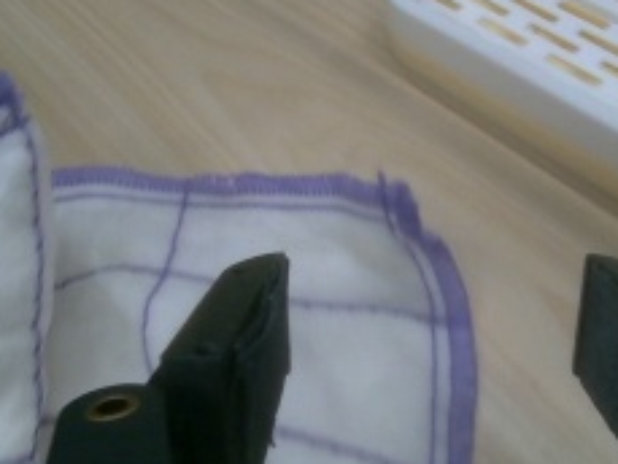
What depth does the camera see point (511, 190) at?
approx. 18.5 cm
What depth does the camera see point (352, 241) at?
approx. 18.5 cm
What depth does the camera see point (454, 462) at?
approx. 14.2 cm
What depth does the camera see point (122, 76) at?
approx. 25.0 cm
